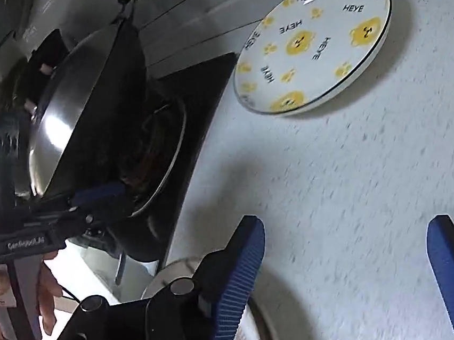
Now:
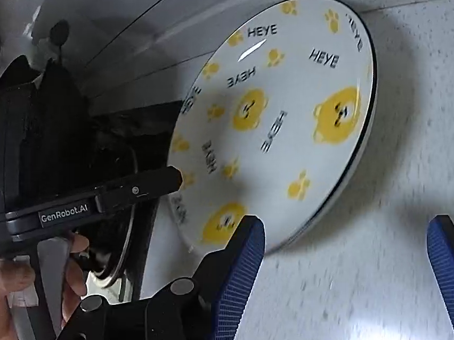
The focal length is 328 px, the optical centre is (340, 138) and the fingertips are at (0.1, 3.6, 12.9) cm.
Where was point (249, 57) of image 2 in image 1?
[297, 13]
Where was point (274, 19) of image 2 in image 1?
out of view
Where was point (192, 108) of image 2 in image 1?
[253, 45]
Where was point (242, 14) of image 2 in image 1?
out of view
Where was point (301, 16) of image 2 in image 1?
out of view
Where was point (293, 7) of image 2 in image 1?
out of view
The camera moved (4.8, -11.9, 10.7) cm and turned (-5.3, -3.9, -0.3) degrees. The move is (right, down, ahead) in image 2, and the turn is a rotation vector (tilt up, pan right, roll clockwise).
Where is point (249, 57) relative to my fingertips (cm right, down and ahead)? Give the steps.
Match in image 1: (297, 13)
Lens distortion: too large to triangulate
Depth ~ 26.0 cm
Right of the camera ~ -7.6 cm
Down from the camera ~ -6.8 cm
From the fingertips = (right, down, depth) - fingertips = (-7.6, -6.8, 26.0) - (0.1, 3.6, 12.9) = (-7.7, -10.4, 13.1) cm
If I closed now, would that point be between the fingertips? no
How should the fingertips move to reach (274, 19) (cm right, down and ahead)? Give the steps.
Match in image 1: out of view, so can't triangulate
Depth ~ 24.3 cm
Right of the camera ~ -5.2 cm
Down from the camera ~ -9.4 cm
From the fingertips = (right, down, depth) - fingertips = (-5.2, -9.4, 24.3) - (0.1, 3.6, 12.9) = (-5.3, -13.0, 11.4) cm
If I closed now, would that point be between the fingertips? no
